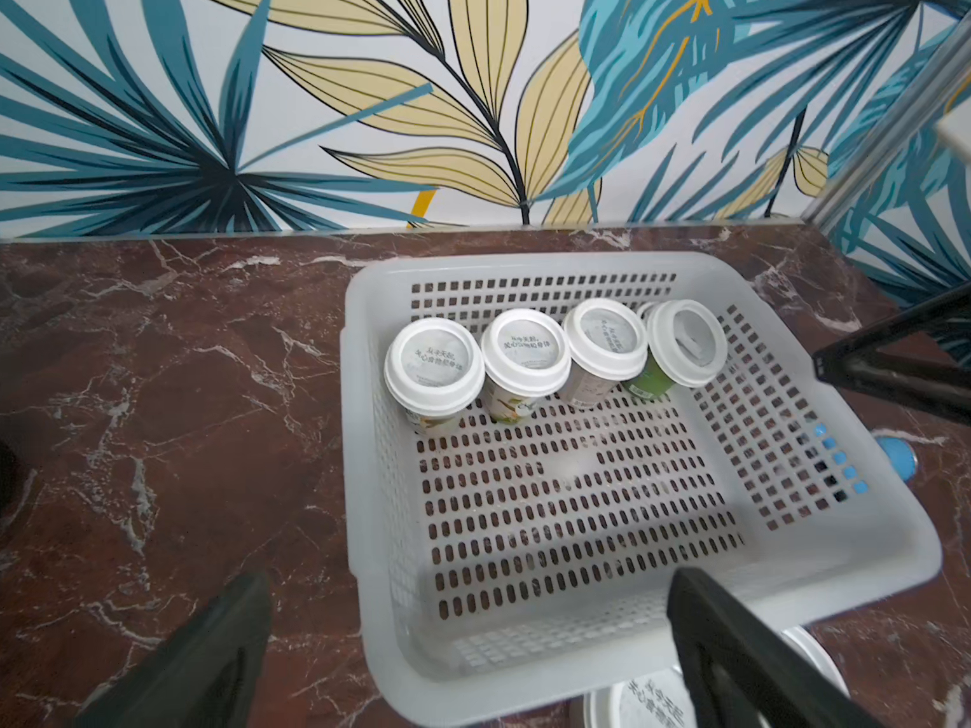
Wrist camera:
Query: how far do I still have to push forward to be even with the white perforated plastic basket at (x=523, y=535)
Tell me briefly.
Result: It's 16.5 cm.
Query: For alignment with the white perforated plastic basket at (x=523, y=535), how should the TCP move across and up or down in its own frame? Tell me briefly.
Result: It's 4.1 cm to the right and 17.8 cm down.
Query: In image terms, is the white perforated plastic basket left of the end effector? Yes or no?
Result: No
